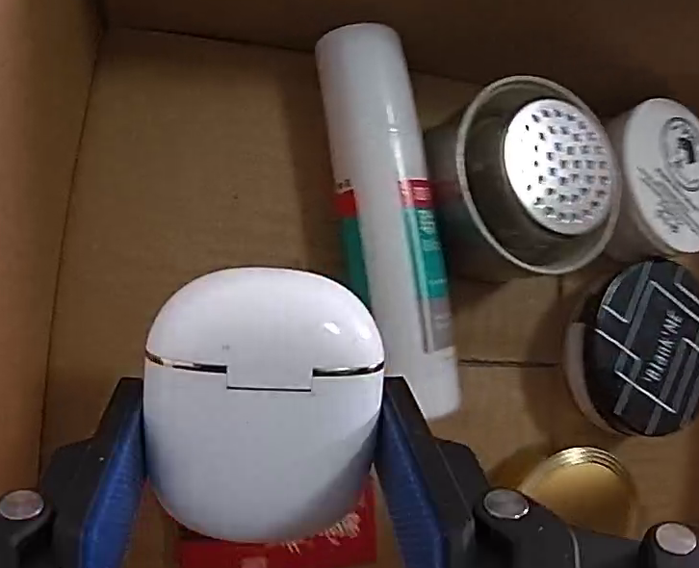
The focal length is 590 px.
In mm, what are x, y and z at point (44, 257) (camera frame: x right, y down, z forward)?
(-91, -7, 159)

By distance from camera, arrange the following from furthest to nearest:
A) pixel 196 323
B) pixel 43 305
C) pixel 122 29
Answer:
1. pixel 122 29
2. pixel 43 305
3. pixel 196 323

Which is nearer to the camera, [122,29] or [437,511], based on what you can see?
[437,511]

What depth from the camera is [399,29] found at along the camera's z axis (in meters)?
0.199

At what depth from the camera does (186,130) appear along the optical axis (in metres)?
0.197

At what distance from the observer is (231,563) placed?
0.176m

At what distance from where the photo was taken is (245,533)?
103mm

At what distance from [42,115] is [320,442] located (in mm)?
115

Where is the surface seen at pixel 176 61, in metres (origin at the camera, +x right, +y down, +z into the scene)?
(-0.062, -0.082, 0.198)

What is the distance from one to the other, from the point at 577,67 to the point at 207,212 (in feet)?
0.523

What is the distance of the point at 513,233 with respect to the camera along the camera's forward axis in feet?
0.596

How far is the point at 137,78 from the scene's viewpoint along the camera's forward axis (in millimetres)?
193

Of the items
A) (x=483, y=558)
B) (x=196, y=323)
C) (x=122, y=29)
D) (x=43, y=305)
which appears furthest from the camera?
(x=122, y=29)

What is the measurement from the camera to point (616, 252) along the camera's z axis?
0.228 metres

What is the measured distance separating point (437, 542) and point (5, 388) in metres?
0.117

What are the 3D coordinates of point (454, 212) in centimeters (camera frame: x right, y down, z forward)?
(3.4, -2.3, 18.8)

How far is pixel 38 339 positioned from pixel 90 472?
0.320ft

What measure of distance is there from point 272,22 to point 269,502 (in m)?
0.163

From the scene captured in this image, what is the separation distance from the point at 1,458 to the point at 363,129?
0.147 meters

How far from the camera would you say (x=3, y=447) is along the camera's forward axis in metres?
0.132

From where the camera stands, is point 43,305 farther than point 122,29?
No

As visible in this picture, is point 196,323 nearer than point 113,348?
Yes

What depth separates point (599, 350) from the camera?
0.689ft
